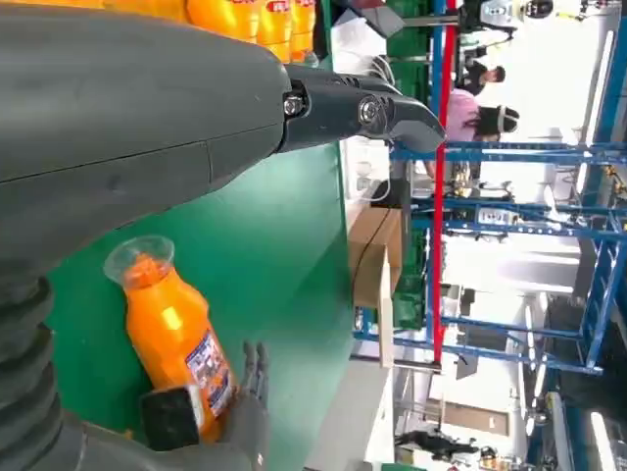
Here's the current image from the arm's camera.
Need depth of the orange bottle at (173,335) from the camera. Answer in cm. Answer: 41.0 centimeters
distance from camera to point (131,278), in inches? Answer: 15.4 inches
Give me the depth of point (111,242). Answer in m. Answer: 0.426 meters
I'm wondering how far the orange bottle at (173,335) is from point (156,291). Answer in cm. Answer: 4.6 centimeters
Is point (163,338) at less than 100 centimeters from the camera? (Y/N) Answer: Y
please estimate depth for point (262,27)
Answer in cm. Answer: 54.9 centimeters
